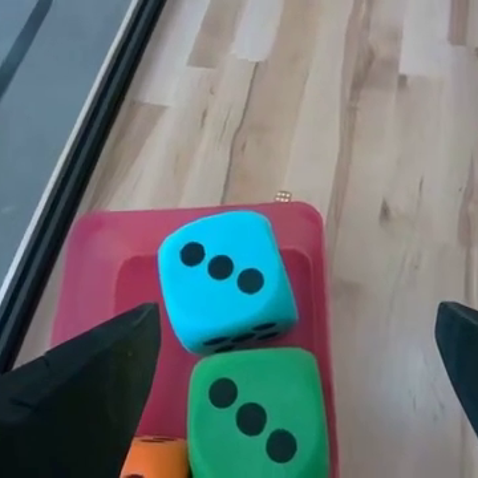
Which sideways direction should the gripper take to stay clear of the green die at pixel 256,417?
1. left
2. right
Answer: 2.
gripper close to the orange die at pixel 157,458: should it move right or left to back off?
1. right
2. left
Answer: 1.
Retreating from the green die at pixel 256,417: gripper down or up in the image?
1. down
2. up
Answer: 2.
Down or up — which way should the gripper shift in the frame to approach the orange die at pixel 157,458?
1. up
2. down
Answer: 2.
